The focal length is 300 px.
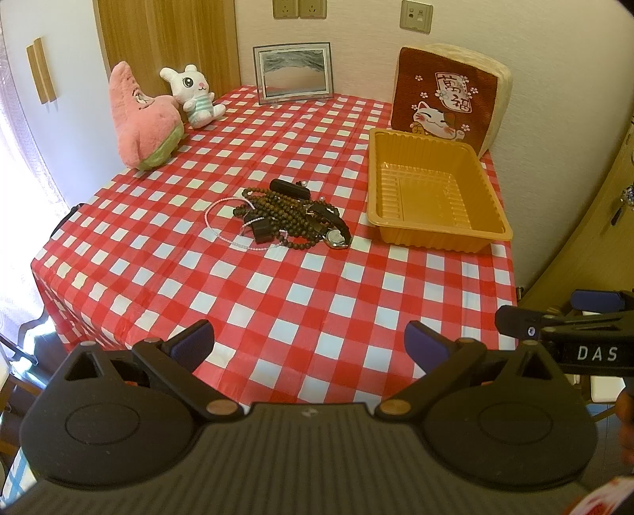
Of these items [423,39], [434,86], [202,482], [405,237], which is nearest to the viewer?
[202,482]

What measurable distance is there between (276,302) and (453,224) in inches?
12.19

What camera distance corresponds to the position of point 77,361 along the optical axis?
66mm

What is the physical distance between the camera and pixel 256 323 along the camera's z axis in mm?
328

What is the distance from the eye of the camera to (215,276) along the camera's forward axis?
373 mm

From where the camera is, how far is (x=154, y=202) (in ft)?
1.585

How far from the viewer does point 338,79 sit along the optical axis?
79.0 cm

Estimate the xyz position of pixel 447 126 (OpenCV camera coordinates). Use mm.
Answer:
(292, -263, 541)

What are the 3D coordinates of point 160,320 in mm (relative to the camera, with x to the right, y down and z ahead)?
(-183, 85, 323)

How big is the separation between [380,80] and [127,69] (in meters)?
0.671

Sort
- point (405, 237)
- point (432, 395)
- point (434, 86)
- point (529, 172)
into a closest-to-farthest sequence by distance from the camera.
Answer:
point (432, 395), point (405, 237), point (434, 86), point (529, 172)

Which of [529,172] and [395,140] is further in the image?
[529,172]

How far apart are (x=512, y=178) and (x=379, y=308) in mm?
792

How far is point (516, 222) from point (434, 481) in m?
1.125

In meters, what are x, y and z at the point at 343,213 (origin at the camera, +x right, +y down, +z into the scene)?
(0.053, -0.059, 0.462)

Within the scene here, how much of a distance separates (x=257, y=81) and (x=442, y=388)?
83.2 centimetres

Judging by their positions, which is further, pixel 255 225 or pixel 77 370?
pixel 255 225

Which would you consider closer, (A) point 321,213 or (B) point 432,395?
(B) point 432,395

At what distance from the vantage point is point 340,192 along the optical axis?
1.623 ft

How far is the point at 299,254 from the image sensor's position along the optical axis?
1.321 ft

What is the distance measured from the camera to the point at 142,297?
1.133ft

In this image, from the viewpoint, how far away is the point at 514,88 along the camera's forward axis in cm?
58.7

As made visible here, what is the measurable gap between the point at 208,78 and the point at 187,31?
177 mm
